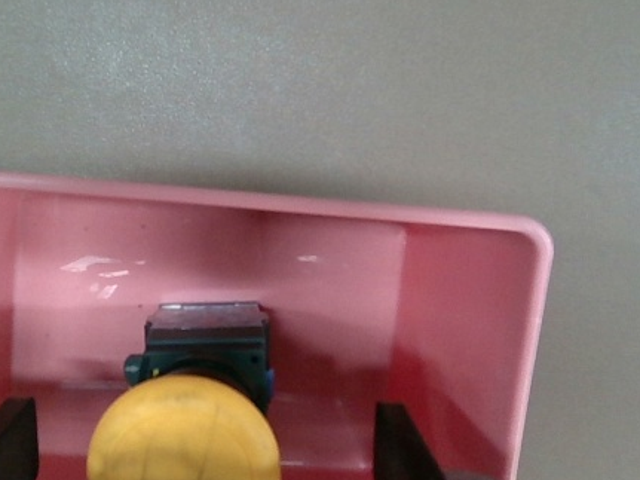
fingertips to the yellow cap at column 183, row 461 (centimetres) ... 5
